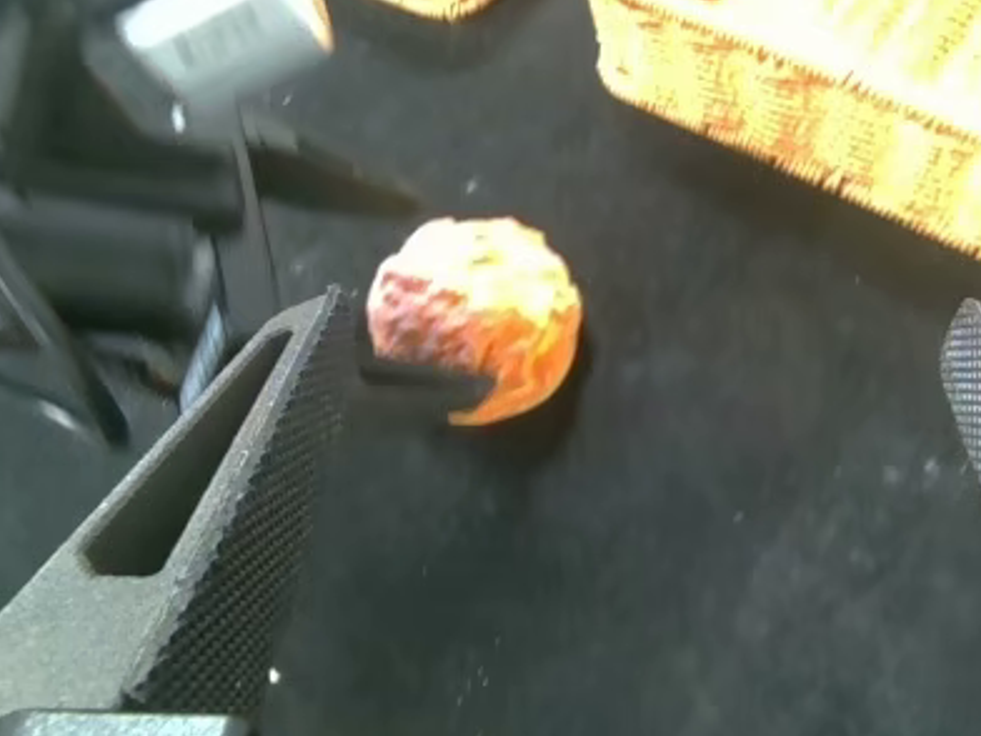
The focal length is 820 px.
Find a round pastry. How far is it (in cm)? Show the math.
Location: (474, 304)
Edges: (406, 244), (557, 384)
Apparent size = sqrt((557 - 406)^2 + (384 - 244)^2) = 206 px
Actual size ≈ 7.2 cm
Depth = focal length * actual size / apparent size = 820 * 7.2 / 206 = 28.7 cm
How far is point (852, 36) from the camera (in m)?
0.35
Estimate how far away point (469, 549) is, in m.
0.29
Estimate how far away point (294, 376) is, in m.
0.10
